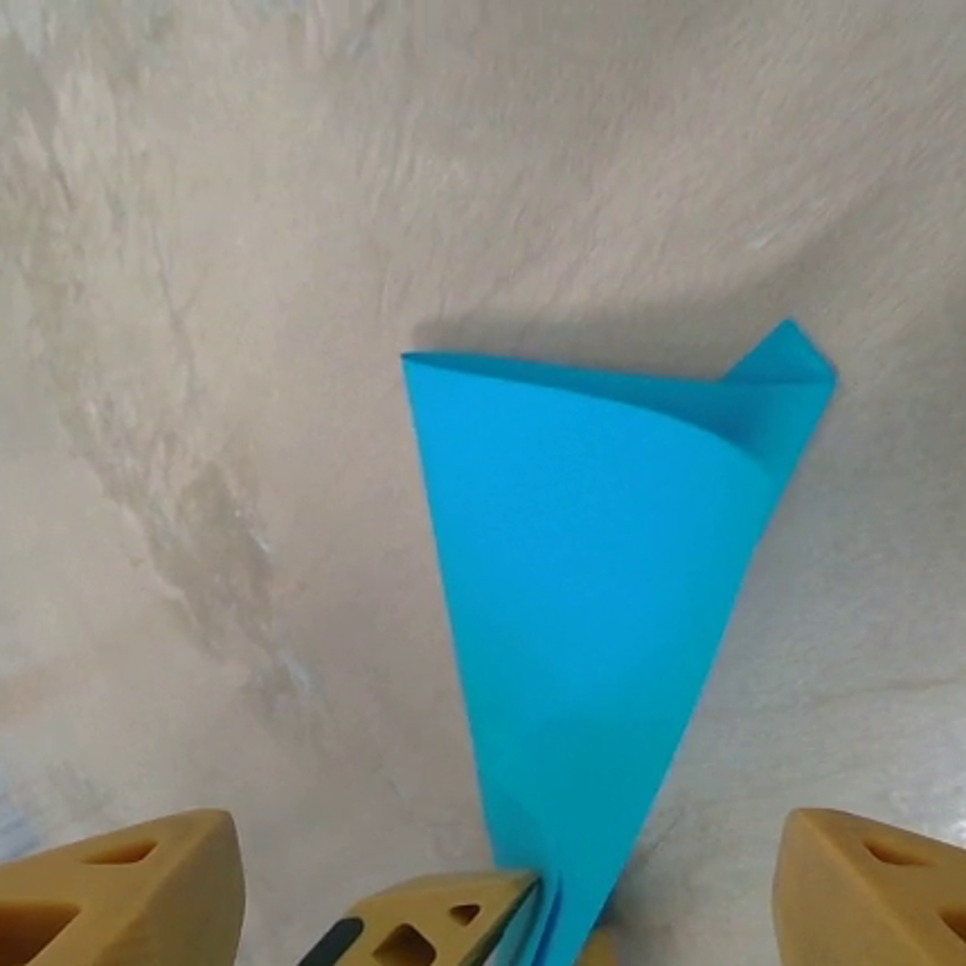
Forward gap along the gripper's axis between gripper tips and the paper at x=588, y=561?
7.4 cm.

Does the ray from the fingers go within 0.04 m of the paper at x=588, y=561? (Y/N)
Y.

